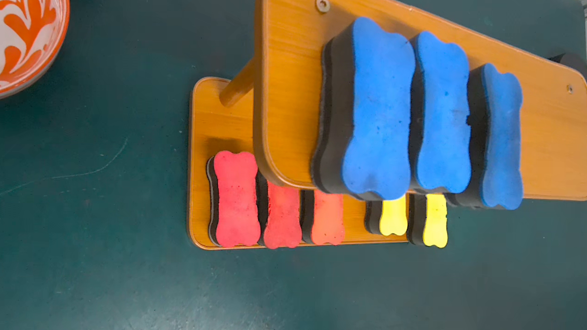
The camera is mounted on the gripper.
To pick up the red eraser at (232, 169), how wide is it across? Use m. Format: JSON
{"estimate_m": 0.036}
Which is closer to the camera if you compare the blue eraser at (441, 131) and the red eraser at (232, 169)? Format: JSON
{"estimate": "blue eraser"}
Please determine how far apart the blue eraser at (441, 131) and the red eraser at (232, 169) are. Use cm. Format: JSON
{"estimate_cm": 14.5}
